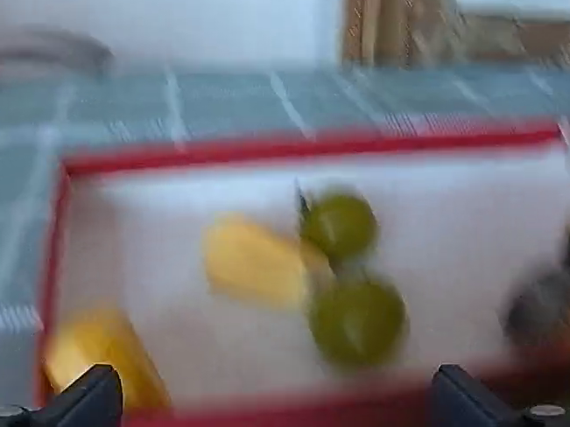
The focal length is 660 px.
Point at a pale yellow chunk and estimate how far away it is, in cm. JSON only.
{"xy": [255, 263], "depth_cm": 26.0}
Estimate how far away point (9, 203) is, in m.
0.35
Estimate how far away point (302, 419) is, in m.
0.18
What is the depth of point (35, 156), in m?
0.41
